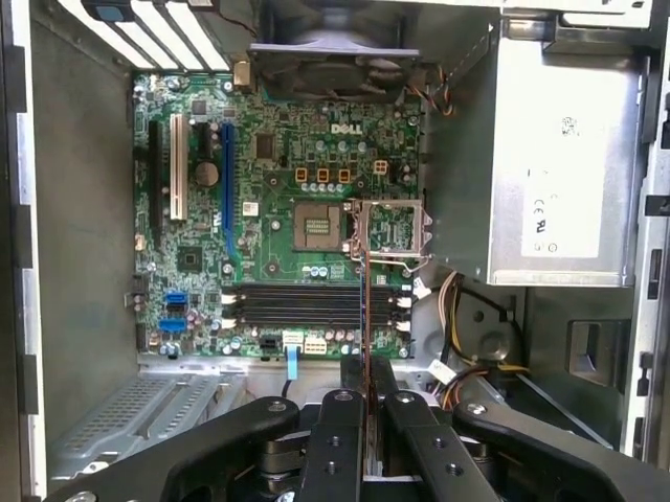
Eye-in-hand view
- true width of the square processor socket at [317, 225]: 1.6 in.
